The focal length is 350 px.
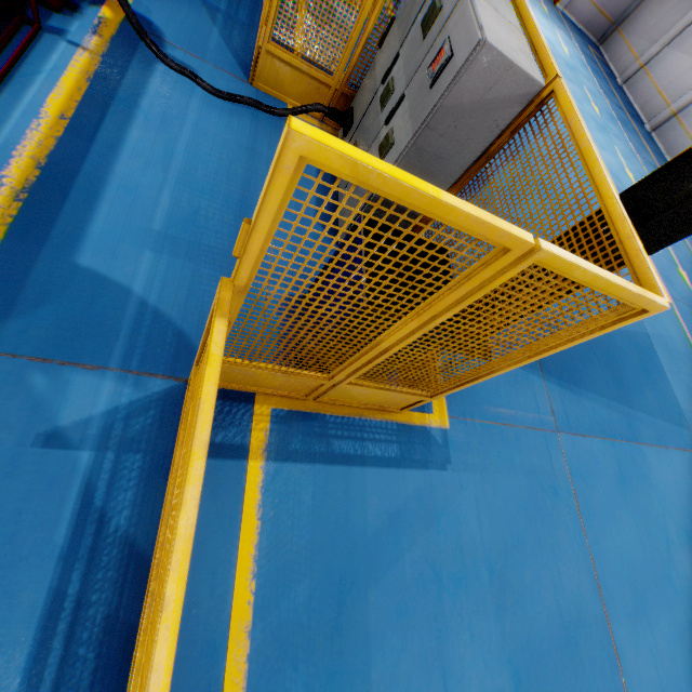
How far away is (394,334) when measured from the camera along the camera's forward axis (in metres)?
1.96

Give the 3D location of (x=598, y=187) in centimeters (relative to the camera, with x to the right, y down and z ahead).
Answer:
(156, -98, 214)

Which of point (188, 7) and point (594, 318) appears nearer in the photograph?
point (594, 318)

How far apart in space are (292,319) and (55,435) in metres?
1.74

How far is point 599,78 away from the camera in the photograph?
16.7 meters

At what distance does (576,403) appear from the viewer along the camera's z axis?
5.04 m

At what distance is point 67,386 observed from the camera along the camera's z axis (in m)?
2.32

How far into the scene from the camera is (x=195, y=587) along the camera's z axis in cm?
222

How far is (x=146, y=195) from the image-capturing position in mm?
3137

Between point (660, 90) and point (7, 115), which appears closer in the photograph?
point (7, 115)

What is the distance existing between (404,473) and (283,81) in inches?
192

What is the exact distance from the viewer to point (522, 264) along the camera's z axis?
1.40 metres

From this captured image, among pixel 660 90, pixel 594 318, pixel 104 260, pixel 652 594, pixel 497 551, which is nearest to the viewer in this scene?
pixel 594 318

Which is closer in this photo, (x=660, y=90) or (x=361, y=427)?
(x=361, y=427)

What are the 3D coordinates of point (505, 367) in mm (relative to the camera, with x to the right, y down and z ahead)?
(1124, 149, 2439)

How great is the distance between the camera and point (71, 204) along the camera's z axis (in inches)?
110

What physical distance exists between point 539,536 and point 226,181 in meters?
5.04

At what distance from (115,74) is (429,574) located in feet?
18.5

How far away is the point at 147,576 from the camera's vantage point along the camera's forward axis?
84.1 inches

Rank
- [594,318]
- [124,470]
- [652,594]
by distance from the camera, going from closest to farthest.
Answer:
1. [594,318]
2. [124,470]
3. [652,594]

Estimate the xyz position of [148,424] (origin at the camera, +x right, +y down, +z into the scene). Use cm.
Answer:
(-140, 56, 245)

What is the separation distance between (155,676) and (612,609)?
4923mm

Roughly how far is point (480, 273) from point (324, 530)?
2.29 metres
